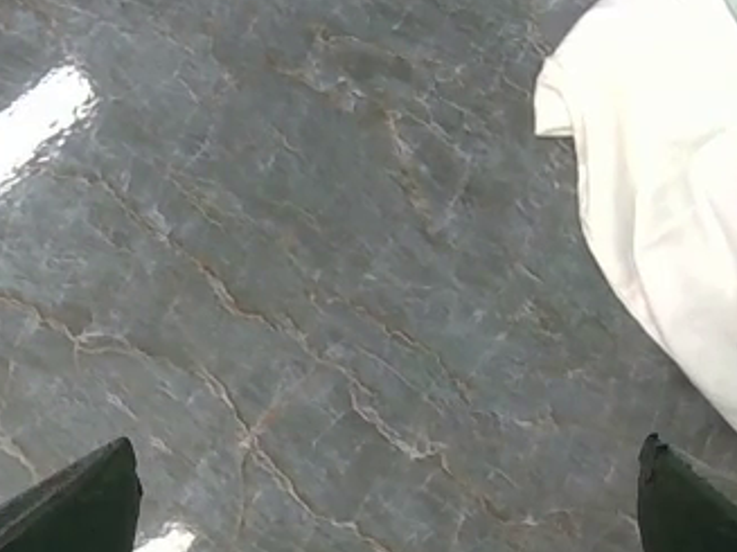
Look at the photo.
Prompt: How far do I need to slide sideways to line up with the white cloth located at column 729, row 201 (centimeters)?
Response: right by 12.3 cm

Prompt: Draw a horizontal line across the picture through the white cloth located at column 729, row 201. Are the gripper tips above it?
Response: no

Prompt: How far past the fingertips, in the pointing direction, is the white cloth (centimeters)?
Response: 16.3 cm

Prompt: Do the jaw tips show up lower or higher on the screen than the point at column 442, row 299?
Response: lower

